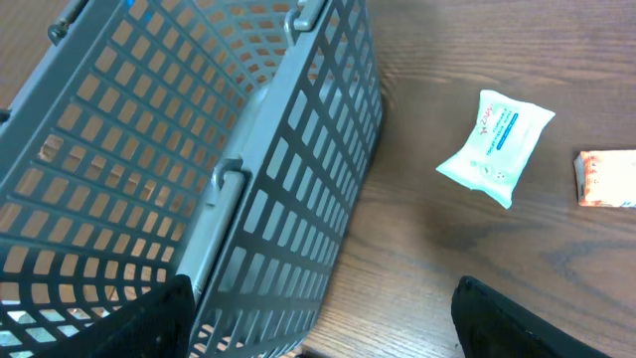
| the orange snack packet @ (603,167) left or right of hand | right |
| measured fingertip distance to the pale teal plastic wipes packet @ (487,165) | 0.333 m |
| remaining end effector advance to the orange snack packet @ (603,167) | 0.219 m |
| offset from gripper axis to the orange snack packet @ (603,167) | 0.281 m to the right, 0.057 m down |
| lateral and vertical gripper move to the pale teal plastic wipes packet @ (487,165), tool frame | 0.189 m to the right, 0.074 m down |
